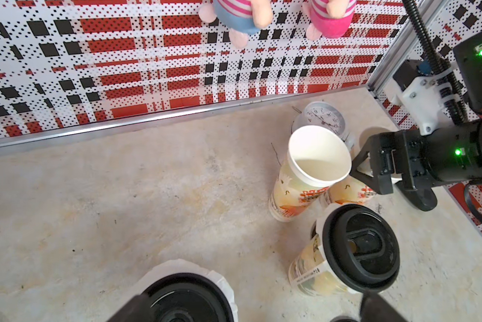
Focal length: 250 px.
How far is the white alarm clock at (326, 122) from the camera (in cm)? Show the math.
True size ≈ 11.4 cm
Opposite edges: (299, 114), (348, 129)
Apparent size = √((348 − 299)² + (129 − 114)²) = 51 px
Depth = focal length × true size ÷ apparent size = 250 × 11.4 ÷ 51 = 55.9 cm
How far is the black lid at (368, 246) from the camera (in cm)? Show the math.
True size ≈ 8.0 cm
Opposite edges: (326, 256), (396, 240)
Apparent size = √((396 − 326)² + (256 − 240)²) = 72 px
Depth = focal length × true size ÷ apparent size = 250 × 8.0 ÷ 72 = 27.8 cm
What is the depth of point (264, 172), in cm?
51.3
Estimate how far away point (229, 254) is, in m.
0.417
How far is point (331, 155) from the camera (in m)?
0.377
